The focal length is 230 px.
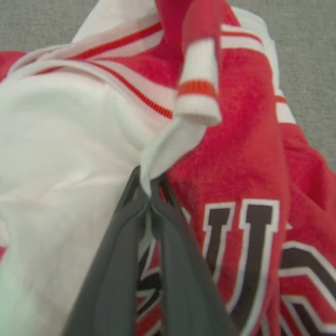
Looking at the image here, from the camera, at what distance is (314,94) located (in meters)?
0.142

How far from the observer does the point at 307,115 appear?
0.138 metres

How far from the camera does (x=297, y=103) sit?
13.9 centimetres

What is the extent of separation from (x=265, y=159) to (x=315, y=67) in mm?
92

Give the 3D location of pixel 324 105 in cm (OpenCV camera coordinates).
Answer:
(9.1, -3.7, 14.0)

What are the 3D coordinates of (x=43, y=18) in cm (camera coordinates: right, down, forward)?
(-8.5, -10.3, 14.1)

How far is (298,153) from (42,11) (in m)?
0.182

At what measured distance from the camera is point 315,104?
140 millimetres

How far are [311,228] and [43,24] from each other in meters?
0.191

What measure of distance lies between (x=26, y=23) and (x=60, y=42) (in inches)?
1.28

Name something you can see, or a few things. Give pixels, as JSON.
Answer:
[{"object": "striped cuff", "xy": [198, 88]}, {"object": "jersey", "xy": [245, 153]}]

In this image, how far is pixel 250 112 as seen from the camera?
0.098 meters

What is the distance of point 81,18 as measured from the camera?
14.3 centimetres

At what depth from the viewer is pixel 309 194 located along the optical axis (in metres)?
0.110

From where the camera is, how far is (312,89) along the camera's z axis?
5.60 inches
